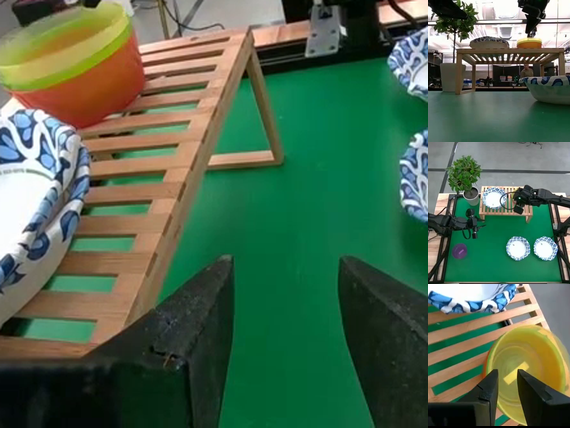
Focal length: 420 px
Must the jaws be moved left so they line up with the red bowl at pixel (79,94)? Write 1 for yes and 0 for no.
1
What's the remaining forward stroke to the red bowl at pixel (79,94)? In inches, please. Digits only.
9.1
